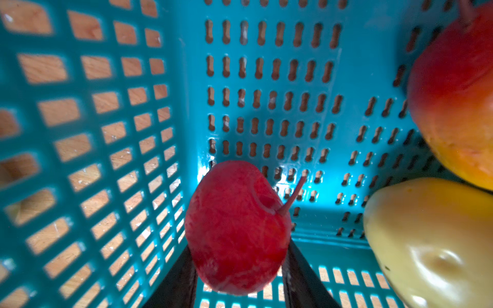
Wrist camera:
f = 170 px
| the red radish width, estimated | 5 cm |
| measured distance the red radish at pixel (234, 226) to the potato at pixel (432, 240) | 9 cm |
| the teal basket depth value | 10 cm |
| the potato range from camera | 8 cm |
